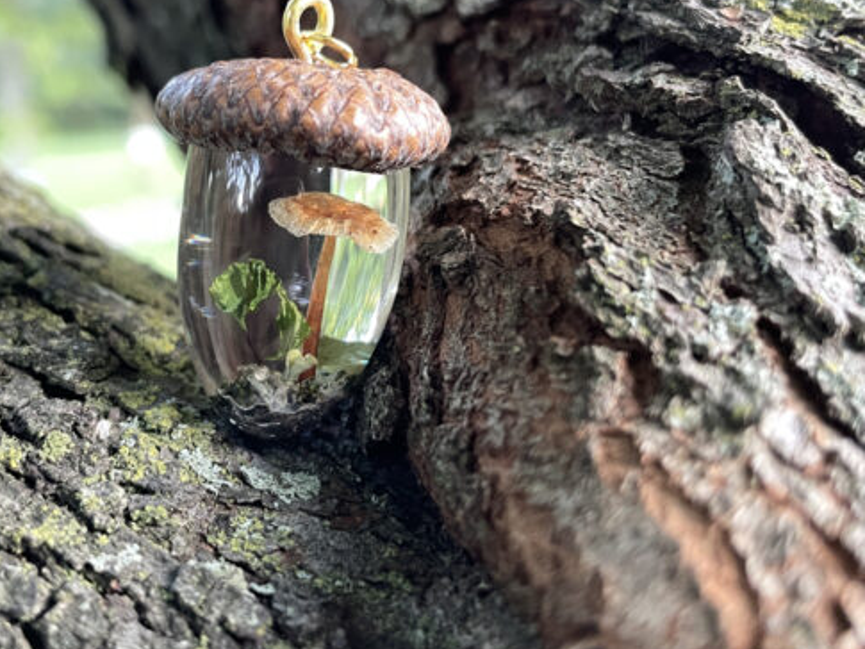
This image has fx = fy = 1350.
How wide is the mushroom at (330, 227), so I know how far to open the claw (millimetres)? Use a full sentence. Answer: The mushroom at (330, 227) is approximately 9 millimeters in width.
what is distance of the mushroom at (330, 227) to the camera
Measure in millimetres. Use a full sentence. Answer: The mushroom at (330, 227) lies at roughly 101 millimeters from the camera.
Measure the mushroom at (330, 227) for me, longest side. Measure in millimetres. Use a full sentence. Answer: Tip to tip, the mushroom at (330, 227) measures about 14 millimeters.
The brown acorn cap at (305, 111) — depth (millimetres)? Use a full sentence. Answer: From the lens, the brown acorn cap at (305, 111) is about 93 millimeters away.
